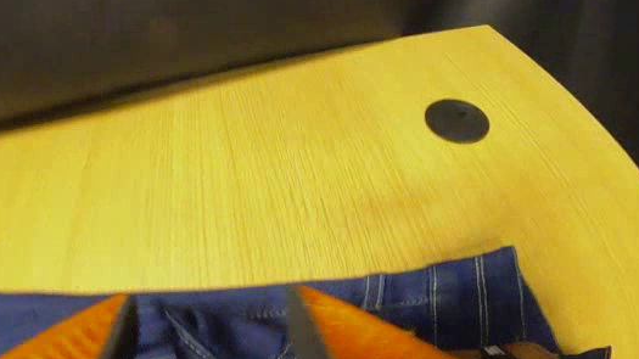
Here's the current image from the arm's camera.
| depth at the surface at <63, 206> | 25.2 cm. |
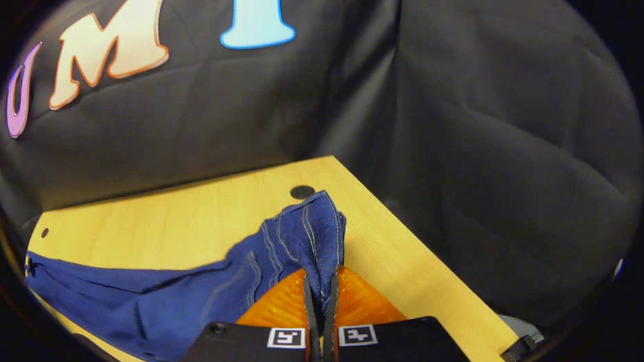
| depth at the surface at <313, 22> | 38.7 cm. |
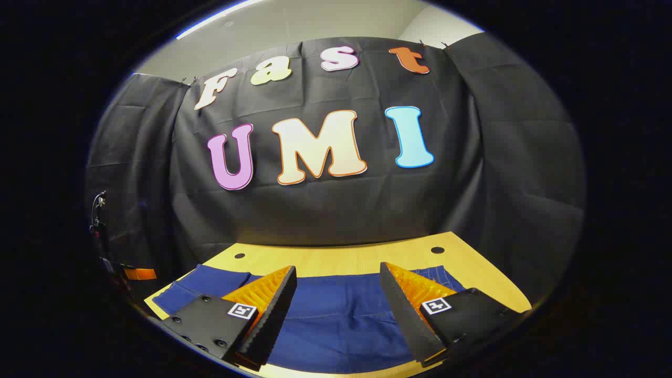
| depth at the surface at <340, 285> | 41.9 cm. |
